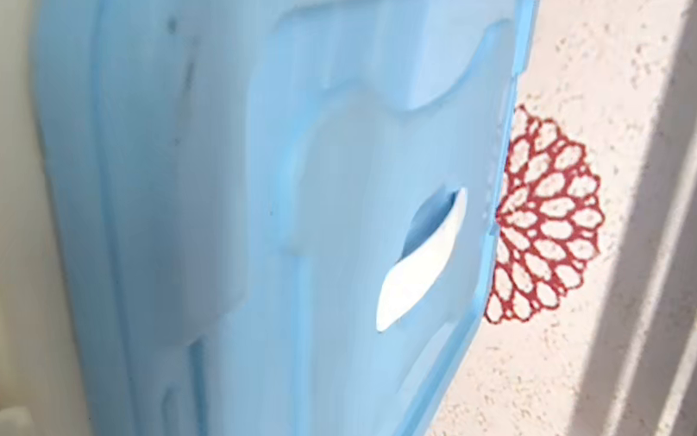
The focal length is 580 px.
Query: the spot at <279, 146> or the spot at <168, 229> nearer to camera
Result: The spot at <168, 229>
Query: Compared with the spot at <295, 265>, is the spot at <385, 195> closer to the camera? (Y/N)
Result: N
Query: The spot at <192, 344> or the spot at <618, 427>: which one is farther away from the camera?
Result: The spot at <618, 427>
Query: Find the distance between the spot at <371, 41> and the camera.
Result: About 148 mm
